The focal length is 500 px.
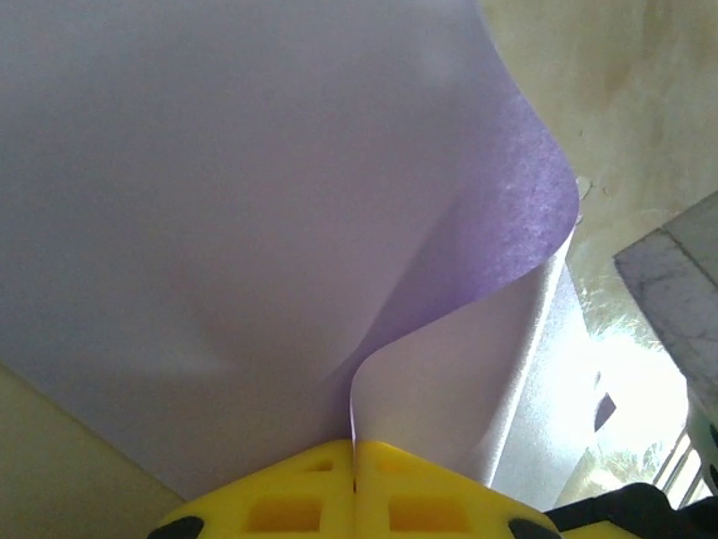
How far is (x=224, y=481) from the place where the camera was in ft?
0.26

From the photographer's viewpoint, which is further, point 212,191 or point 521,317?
point 521,317

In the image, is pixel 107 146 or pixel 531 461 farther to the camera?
pixel 531 461

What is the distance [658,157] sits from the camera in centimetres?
15.8

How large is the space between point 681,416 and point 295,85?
8.78 inches

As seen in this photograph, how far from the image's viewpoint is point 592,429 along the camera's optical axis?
6.30 inches

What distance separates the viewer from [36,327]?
0.06 metres

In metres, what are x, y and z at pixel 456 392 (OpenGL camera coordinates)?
(0.021, -0.027, -0.106)

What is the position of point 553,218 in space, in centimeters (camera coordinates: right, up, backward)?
(4.7, 1.2, -12.0)

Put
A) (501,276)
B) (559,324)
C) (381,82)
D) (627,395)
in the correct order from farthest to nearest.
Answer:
1. (627,395)
2. (559,324)
3. (501,276)
4. (381,82)

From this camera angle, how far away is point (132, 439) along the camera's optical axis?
0.223 ft

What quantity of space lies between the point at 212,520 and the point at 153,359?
0.02 m

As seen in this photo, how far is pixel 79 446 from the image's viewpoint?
6.4cm

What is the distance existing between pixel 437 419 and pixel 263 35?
0.258ft

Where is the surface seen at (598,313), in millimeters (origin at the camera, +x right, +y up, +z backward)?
(72, -13, -149)

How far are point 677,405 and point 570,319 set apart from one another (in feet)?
0.36

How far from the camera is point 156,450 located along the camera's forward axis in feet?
0.23

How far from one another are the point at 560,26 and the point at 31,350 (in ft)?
0.40

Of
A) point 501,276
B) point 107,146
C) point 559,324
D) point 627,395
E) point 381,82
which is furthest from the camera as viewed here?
point 627,395

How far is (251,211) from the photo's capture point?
7.4 cm

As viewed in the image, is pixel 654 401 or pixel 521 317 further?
pixel 654 401

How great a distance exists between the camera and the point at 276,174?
0.08 metres

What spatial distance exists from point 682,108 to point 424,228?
0.12m
